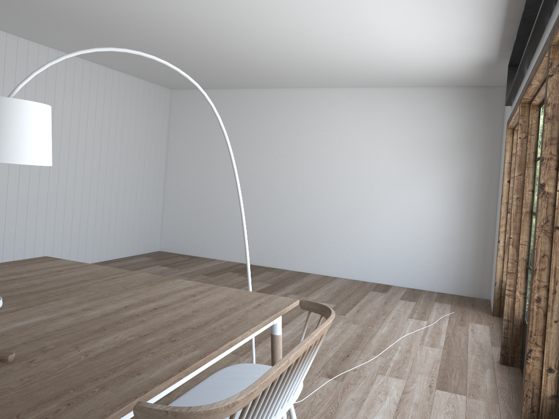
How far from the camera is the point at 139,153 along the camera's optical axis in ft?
25.9

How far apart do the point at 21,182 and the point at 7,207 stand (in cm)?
34

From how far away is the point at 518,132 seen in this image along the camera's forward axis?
4.21 m

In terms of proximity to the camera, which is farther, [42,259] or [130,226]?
[130,226]

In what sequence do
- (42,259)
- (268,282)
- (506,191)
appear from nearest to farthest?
(42,259)
(506,191)
(268,282)

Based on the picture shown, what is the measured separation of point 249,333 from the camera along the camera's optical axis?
7.07 feet

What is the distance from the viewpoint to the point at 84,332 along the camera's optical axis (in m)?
1.94

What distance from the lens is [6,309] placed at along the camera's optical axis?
2.14m

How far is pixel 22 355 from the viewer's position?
1.66 m

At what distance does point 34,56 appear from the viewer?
5.77 meters

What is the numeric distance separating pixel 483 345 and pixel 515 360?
1.76 feet

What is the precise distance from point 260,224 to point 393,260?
2.12 metres

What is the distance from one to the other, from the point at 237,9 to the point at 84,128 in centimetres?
344

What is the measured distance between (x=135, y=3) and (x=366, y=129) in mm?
4113

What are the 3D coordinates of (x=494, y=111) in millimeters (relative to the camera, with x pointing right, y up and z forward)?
(2858, 1315, 6761)

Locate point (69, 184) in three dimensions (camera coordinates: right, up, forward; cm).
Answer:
(-281, 33, 654)

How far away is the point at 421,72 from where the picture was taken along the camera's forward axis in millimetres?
6193

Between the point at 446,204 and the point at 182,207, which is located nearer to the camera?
the point at 446,204

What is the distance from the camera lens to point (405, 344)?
4632 millimetres

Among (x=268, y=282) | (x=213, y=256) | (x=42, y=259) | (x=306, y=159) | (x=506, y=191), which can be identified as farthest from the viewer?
(x=213, y=256)

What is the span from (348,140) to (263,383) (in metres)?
6.26

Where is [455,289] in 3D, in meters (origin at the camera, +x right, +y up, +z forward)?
(2.40, -1.08, 7.01)

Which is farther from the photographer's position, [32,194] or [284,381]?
[32,194]
